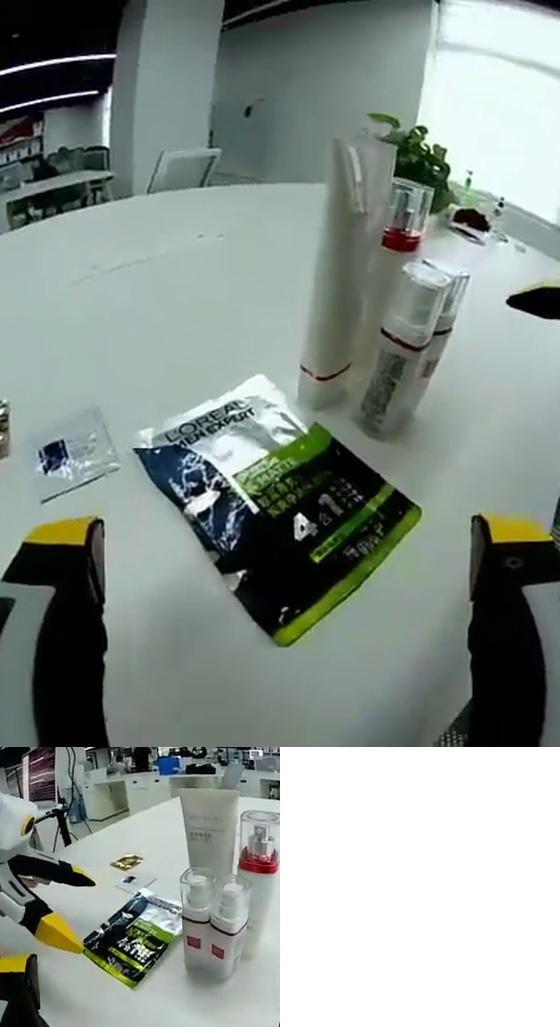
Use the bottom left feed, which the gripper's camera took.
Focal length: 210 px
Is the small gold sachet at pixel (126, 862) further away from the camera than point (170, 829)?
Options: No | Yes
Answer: No
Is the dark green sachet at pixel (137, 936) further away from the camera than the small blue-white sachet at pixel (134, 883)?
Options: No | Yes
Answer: No
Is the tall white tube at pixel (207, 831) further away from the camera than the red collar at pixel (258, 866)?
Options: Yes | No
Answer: Yes
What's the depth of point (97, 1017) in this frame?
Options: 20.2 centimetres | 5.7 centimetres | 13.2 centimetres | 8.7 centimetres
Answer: 20.2 centimetres
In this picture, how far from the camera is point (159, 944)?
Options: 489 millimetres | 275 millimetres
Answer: 275 millimetres
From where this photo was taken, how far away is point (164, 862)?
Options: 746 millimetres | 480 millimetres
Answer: 480 millimetres
